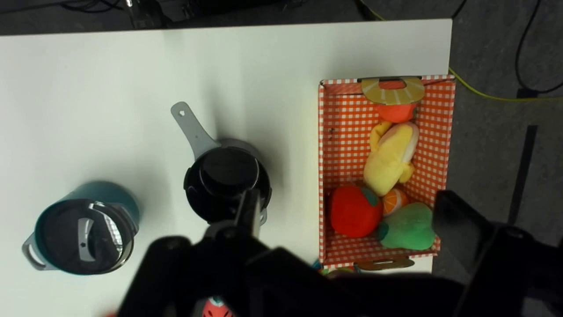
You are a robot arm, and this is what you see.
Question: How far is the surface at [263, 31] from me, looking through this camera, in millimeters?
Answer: It's roughly 463 mm from the lens.

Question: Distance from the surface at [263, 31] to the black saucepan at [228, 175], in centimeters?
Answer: ~22.3 cm

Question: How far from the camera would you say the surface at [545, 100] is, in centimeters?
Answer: 138.0 cm.

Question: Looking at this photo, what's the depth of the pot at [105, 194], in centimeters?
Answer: 44.6 cm from the camera.

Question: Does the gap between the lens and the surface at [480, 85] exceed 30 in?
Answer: Yes.

